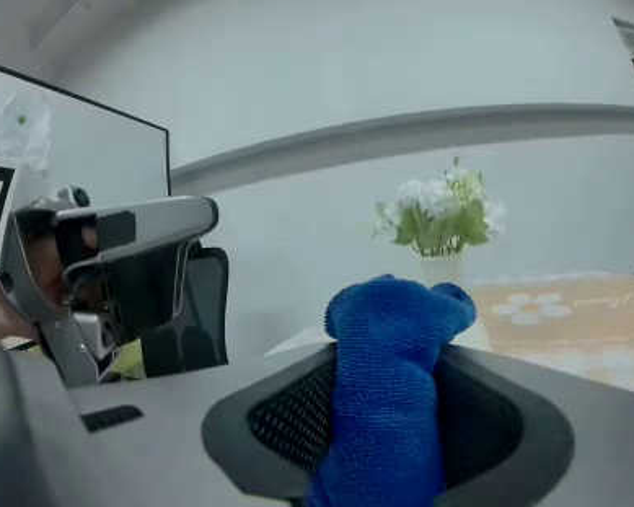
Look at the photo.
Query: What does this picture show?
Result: It shows a gripper holding a blue cloth, with a vase of white flowers and a second hand-held device in the background.
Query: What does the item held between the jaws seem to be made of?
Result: It seems to be made of soft, textured fabric, like terry or microfiber.
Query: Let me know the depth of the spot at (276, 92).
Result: roughly 113.1 centimeters
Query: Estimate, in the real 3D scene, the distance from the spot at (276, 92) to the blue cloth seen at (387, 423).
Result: roughly 138.8 centimeters
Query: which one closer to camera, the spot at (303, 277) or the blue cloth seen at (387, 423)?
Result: the blue cloth seen at (387, 423)
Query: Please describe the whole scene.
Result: A gripper with dark, padded jaws holds a bundled blue cloth in a room with pale walls. Behind it, white flowers with green leaves stand in a light vase near an orange and white surface with a flower design. On the left, a hand is holding another gripper-like device, with a dark chair and a whiteboard-like panel behind it.
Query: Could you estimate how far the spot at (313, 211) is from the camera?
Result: roughly 131.4 centimeters
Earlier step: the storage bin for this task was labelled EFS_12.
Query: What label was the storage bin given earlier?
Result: EFS_12
